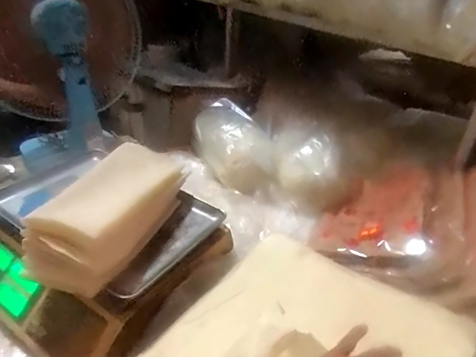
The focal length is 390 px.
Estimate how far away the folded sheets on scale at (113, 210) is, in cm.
60.5
